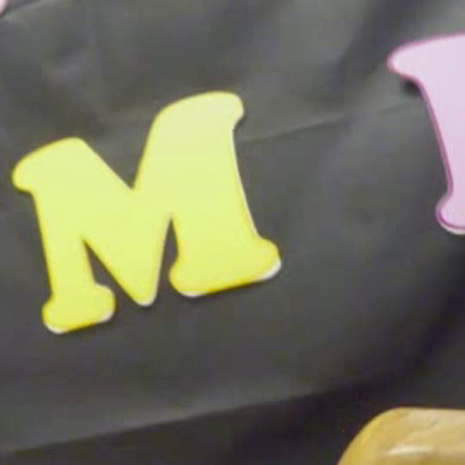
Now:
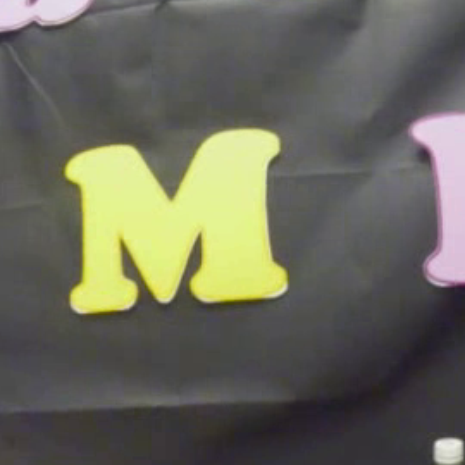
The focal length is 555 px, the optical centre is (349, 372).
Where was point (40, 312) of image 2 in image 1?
[18, 337]
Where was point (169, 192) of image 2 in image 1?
[128, 180]
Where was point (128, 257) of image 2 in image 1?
[97, 260]
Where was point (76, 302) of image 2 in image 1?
[51, 320]
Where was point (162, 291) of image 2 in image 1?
[141, 292]
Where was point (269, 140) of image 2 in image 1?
[229, 102]
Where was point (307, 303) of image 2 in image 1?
[308, 278]
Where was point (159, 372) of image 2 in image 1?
[158, 383]
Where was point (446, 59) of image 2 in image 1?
out of view
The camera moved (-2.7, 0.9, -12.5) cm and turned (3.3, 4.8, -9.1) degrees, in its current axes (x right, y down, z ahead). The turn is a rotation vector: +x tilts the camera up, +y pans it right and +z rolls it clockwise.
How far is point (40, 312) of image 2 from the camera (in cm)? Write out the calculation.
In image 1: (18, 337)
Lens distortion: too large to triangulate
Estimated depth ~ 79.6 cm
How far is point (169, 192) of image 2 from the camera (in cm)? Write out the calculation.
In image 1: (128, 180)
Lens distortion: too large to triangulate
Estimated depth ~ 78.2 cm
